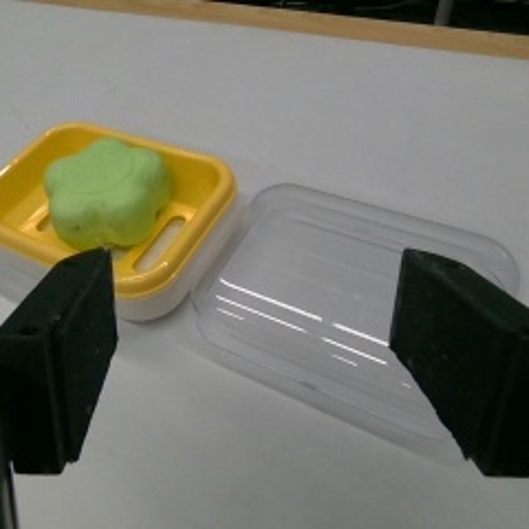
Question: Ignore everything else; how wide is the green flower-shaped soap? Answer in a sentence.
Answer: To fit around the green flower-shaped soap, the fingers should spread 59 mm.

